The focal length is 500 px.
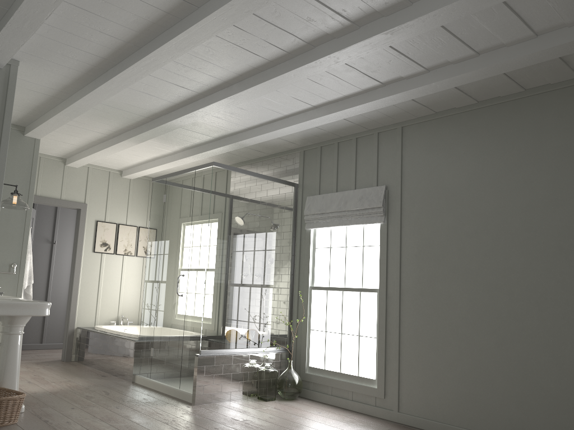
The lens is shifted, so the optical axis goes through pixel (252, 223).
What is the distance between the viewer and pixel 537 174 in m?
3.80

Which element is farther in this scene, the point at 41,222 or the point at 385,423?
the point at 41,222

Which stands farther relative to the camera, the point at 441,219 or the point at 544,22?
the point at 441,219

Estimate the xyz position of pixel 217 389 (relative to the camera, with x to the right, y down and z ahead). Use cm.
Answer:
(-34, 161, 479)

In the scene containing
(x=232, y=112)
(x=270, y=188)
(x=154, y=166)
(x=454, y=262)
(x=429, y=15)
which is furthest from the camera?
(x=154, y=166)

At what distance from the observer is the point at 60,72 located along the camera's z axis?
13.4 ft

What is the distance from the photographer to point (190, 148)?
609 centimetres

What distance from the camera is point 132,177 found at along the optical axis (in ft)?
24.4

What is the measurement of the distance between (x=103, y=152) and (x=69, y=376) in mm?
2688

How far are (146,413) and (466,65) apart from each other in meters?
3.73

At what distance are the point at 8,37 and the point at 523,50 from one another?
340 cm

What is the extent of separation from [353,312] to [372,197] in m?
1.15

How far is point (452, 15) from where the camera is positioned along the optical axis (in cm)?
280

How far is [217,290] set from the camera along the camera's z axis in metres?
4.93

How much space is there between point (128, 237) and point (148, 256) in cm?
184

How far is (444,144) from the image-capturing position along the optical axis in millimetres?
4421

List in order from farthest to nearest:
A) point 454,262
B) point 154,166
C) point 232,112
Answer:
point 154,166
point 232,112
point 454,262

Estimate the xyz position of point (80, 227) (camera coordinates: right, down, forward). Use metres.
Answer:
(-2.42, 0.07, 6.98)

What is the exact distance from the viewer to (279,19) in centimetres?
312

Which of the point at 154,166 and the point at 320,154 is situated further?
the point at 154,166

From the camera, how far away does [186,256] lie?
5.15 m

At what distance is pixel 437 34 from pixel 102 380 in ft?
15.7

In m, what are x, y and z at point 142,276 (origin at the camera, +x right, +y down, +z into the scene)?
(-1.68, 0.82, 7.57)
